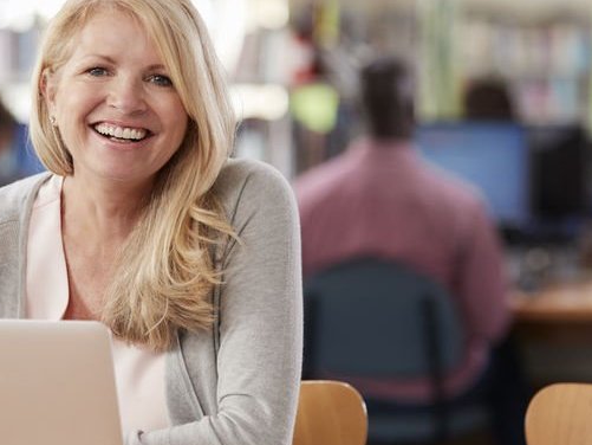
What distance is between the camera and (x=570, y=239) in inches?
179

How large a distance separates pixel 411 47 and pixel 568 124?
26.4 inches

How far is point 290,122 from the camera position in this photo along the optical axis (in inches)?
188

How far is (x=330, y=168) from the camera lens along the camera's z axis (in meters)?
3.64

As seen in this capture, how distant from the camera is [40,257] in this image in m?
1.77

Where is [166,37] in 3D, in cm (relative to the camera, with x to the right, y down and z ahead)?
(-16, -23, 169)

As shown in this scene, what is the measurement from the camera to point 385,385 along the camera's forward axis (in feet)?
11.0

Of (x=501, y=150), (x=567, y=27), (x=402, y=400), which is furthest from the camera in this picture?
(x=567, y=27)

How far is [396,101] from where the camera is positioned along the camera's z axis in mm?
3659

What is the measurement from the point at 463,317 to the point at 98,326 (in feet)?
7.77

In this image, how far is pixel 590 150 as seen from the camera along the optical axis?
4915mm

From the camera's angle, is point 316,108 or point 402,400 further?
point 316,108

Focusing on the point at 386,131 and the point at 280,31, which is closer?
the point at 386,131

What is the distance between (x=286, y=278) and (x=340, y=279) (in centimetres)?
164

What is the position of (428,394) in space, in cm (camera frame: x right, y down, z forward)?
(33, 42, 336)

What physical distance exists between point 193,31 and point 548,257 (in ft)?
9.66

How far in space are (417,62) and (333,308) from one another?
1.84 meters

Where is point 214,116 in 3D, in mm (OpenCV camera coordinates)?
(-105, -136, 1743)

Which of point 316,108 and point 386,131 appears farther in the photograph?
point 316,108

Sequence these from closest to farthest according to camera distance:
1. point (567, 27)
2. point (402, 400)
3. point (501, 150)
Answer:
point (402, 400)
point (501, 150)
point (567, 27)

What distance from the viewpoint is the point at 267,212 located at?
1718mm

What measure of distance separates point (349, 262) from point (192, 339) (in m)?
1.65

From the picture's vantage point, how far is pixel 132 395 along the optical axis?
66.3 inches
